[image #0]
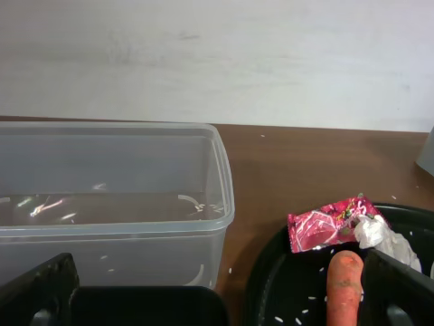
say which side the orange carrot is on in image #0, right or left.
right

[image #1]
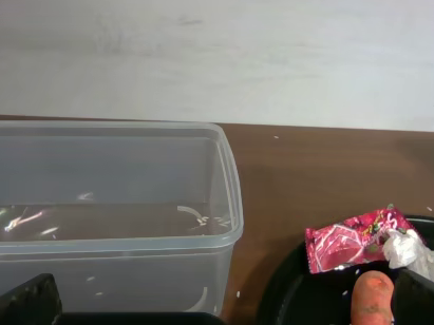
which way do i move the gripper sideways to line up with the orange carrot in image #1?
right

